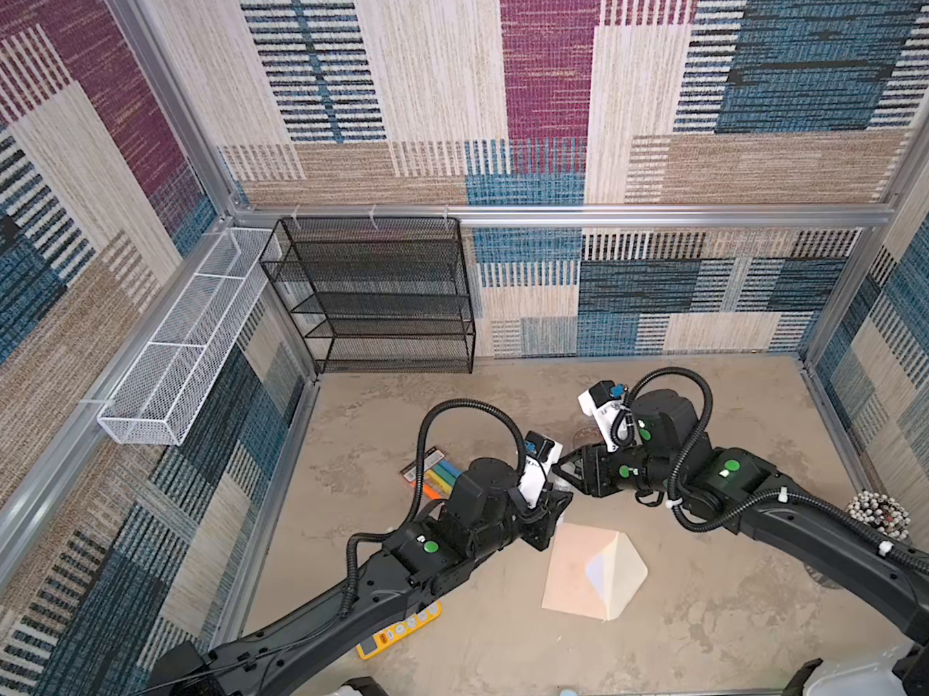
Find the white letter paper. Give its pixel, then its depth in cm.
(600, 569), 91.5 cm
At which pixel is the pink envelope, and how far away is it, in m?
(594, 573), 0.910 m
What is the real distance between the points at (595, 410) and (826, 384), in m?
0.790
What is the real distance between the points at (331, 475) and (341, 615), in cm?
61.0
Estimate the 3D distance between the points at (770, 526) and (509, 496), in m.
0.272
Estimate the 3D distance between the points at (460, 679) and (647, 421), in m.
0.517
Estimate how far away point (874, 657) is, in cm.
55.6
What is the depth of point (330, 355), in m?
1.134
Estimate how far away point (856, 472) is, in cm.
108.2
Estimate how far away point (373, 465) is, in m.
1.053
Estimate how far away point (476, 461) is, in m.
0.600
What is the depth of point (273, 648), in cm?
44.4
